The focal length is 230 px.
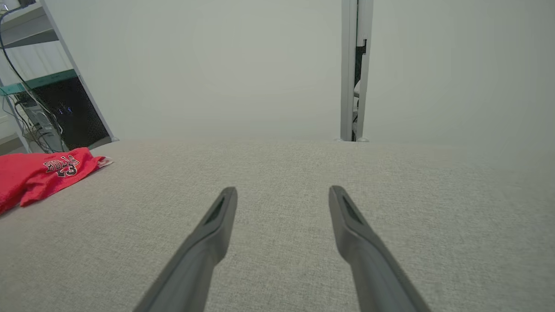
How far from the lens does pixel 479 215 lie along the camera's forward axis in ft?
0.705

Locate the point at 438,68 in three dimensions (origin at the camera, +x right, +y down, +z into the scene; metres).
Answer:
(0.382, -0.207, 0.544)

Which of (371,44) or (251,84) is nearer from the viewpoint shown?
(371,44)

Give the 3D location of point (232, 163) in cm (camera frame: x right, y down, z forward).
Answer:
(-7.3, 1.2, 36.7)

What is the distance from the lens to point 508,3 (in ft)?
1.480

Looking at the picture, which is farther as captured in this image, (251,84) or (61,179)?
(251,84)

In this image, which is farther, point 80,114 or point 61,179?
point 80,114

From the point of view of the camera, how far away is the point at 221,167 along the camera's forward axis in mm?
356

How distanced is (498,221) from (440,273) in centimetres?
9.6

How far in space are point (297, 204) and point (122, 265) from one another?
7.37 inches

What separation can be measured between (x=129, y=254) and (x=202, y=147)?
10.34 inches

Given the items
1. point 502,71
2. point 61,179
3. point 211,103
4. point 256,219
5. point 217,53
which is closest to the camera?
point 256,219

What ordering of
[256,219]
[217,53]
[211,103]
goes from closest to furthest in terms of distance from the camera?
[256,219], [217,53], [211,103]

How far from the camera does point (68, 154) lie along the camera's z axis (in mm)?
436

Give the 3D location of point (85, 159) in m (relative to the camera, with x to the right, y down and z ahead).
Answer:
(-0.377, 0.007, 0.440)

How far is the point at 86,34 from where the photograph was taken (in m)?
0.787

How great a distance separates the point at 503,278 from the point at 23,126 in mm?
2243

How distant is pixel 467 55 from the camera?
0.513 meters

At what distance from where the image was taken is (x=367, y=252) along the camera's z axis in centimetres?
7.0

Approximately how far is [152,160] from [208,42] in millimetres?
424

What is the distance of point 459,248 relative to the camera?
185 mm

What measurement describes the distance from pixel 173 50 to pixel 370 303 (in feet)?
2.726

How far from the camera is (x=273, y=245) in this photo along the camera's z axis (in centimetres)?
20.9
